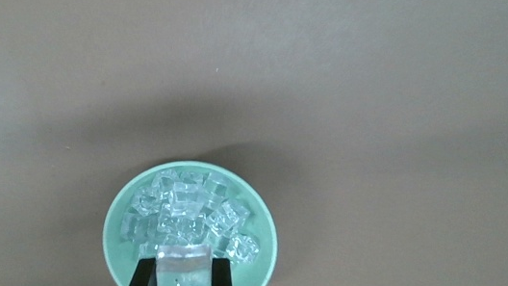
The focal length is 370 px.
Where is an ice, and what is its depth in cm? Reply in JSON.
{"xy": [242, 247], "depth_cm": 31.2}
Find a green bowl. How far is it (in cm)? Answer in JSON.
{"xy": [249, 276], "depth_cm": 30.6}
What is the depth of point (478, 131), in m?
0.308
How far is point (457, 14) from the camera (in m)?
0.292
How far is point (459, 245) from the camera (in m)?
0.327
